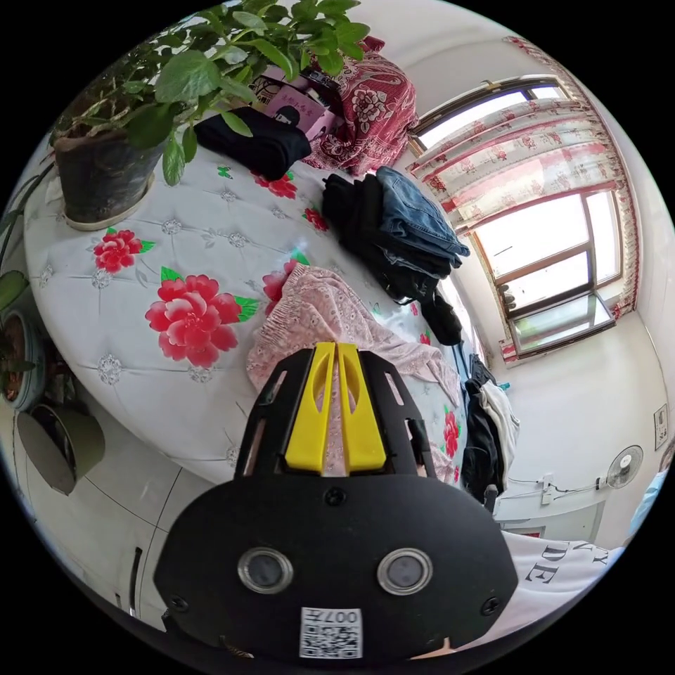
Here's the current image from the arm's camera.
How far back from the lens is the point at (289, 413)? About 7.6 centimetres.
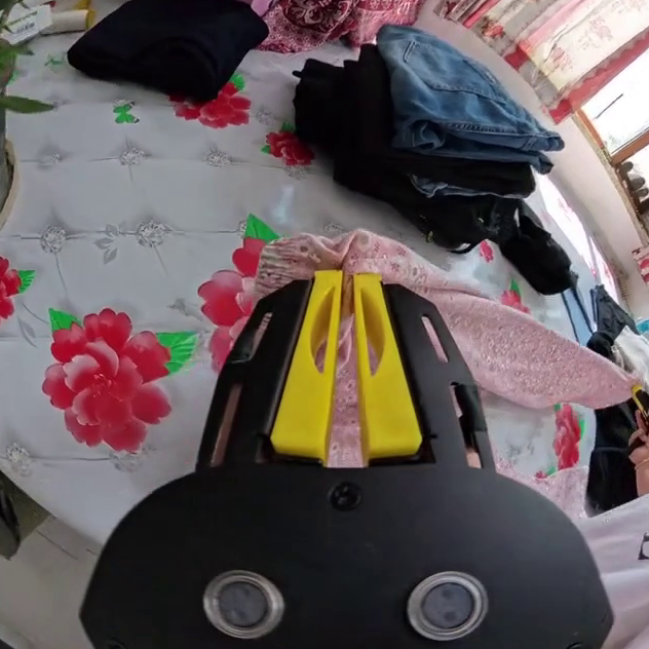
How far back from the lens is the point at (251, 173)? About 33.2 centimetres.
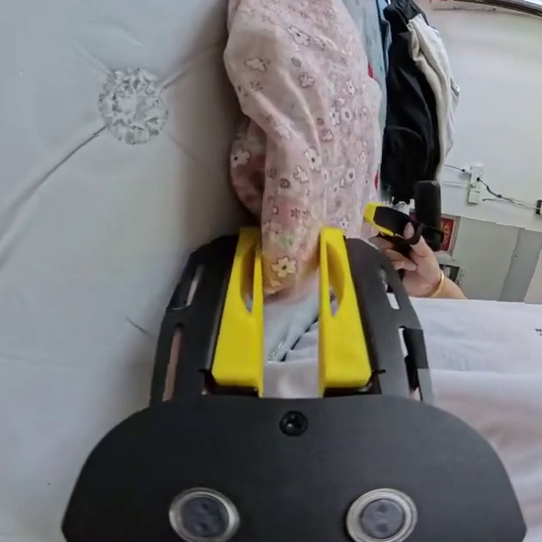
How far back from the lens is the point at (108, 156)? About 6.3 centimetres.
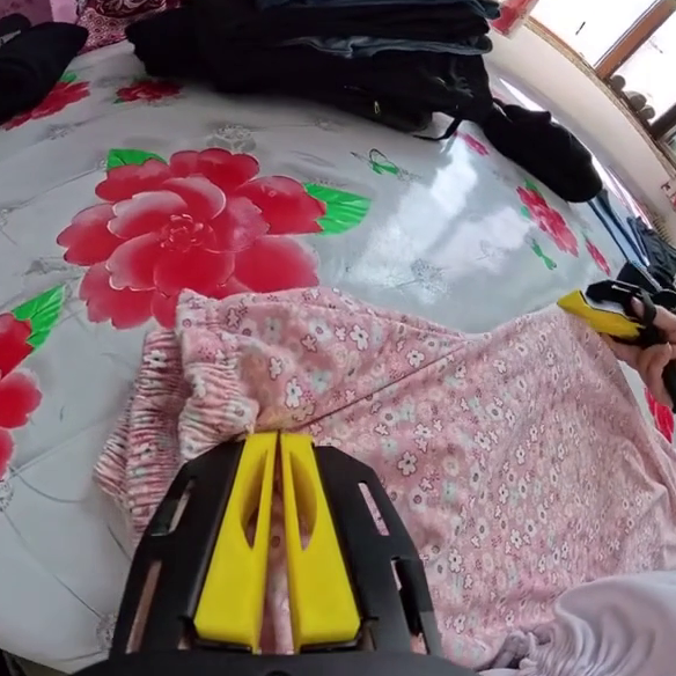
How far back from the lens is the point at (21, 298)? About 15.1 centimetres.
